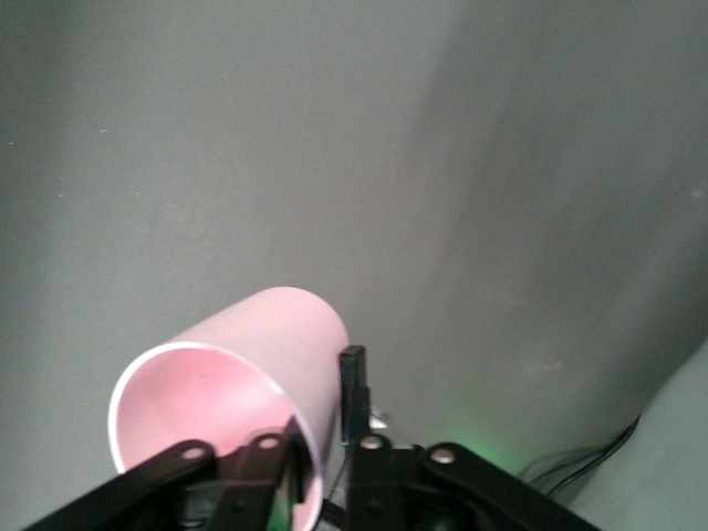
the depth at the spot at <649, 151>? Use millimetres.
559 millimetres
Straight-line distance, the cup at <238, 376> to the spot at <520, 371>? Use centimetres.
59.7 centimetres
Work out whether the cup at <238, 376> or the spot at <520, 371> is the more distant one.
the spot at <520, 371>
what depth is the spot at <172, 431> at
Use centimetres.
15.9 centimetres
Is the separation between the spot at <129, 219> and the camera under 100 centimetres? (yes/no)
yes
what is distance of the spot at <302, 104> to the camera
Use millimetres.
509 millimetres
